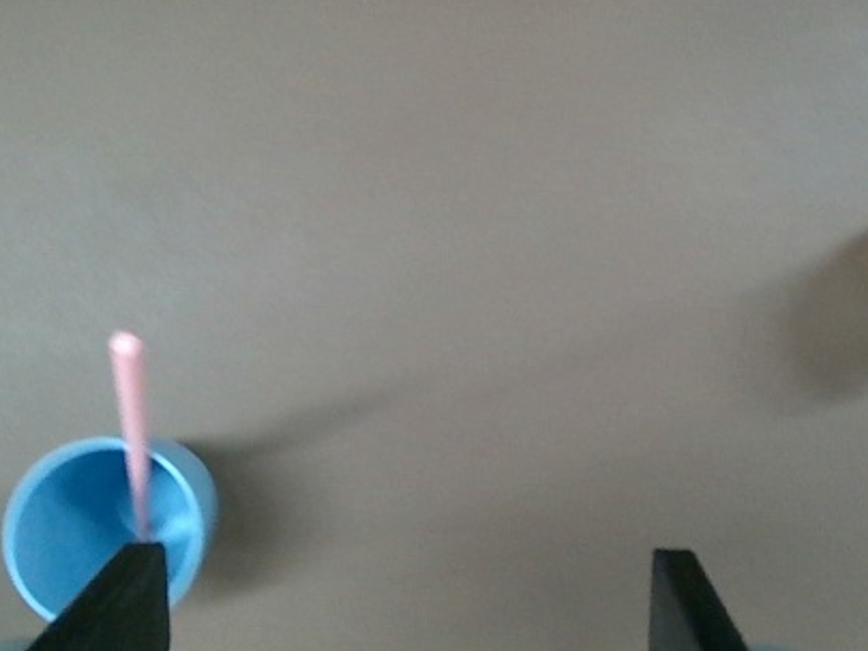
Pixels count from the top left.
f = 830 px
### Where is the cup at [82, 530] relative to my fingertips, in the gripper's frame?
left 179 millimetres; down 97 millimetres; forward 233 millimetres

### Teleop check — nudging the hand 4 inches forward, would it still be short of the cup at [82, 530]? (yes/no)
yes

